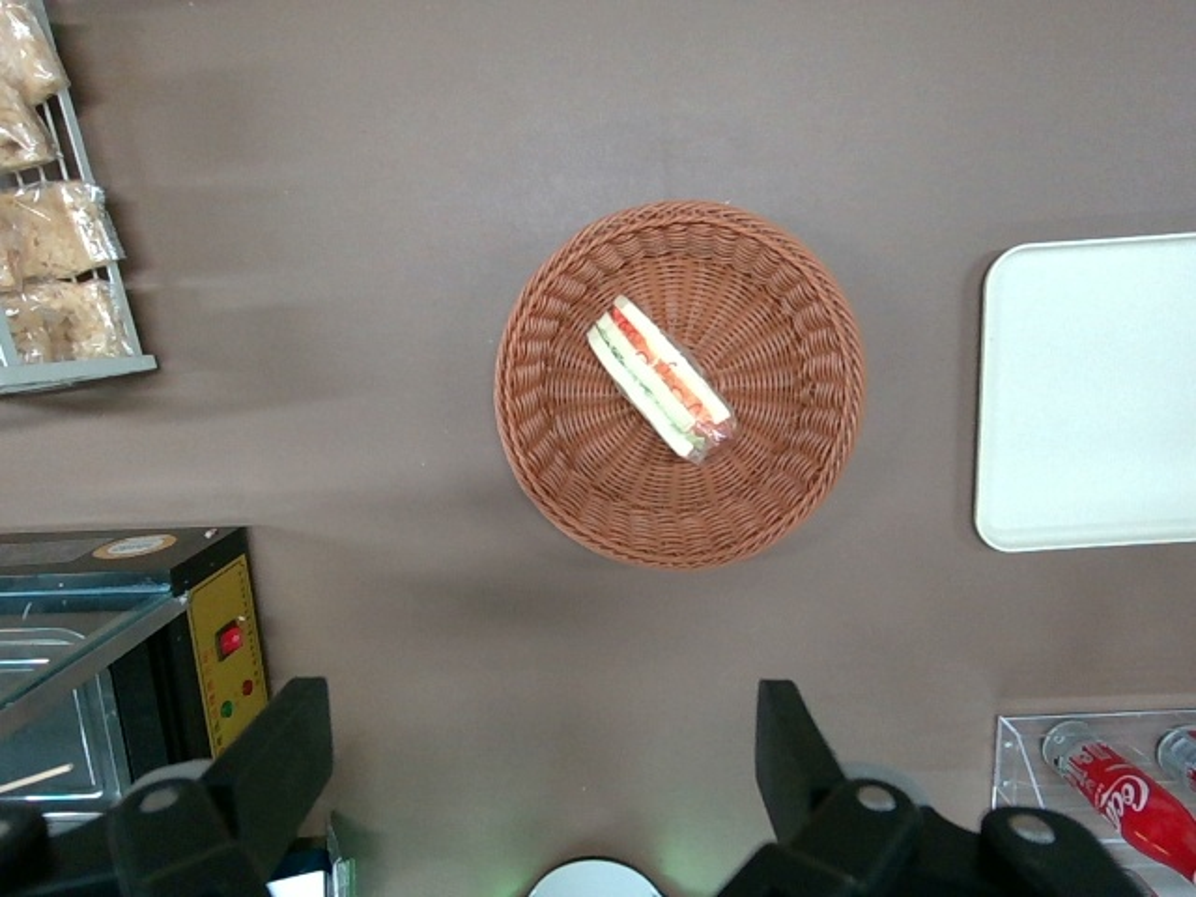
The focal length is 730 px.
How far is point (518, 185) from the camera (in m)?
0.59
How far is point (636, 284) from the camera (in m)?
0.59
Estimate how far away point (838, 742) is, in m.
0.69
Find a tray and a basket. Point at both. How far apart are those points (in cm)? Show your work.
Tray: pixel (1086, 458), depth ~ 62.8 cm
Basket: pixel (733, 288), depth ~ 59.4 cm
Offset across the image ~ 34.4 cm
Depth offset = 62.8 - 59.4 = 3.4 cm
Distance = sqrt(offset across the image**2 + depth offset**2) = sqrt(34.4**2 + 3.4**2) = 34.6 cm
